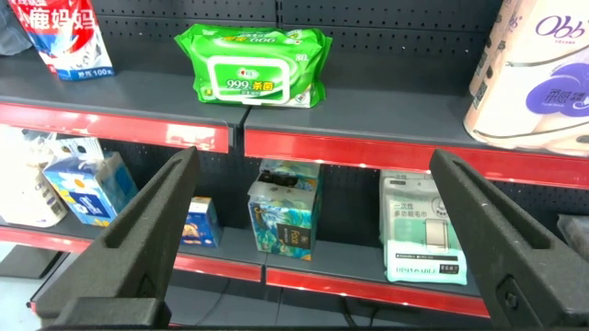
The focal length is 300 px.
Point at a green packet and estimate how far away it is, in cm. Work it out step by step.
Position in the image: (259, 64)
Opposite edges: (192, 63), (322, 68)
Size in the image = √((322 - 192)² + (68 - 63)²) = 130 px
Actual size ≈ 18.5 cm
Distance from the camera = focal length · actual size / size in the image = 300 · 18.5 / 130 = 42.7 cm
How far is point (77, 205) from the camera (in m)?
0.706
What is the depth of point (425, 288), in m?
0.663
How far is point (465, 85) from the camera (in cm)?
52.2
